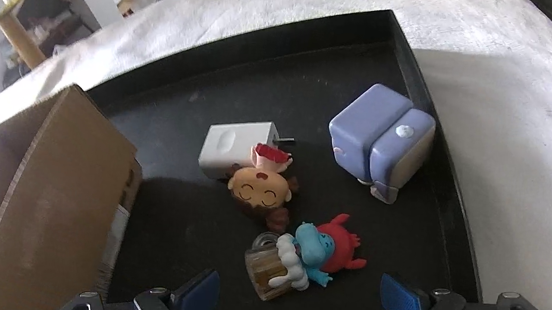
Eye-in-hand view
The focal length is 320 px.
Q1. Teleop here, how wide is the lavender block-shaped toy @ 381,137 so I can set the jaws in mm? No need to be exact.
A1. 53 millimetres

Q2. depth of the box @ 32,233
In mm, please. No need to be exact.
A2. 131 millimetres

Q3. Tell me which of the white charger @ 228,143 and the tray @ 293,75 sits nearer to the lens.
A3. the white charger

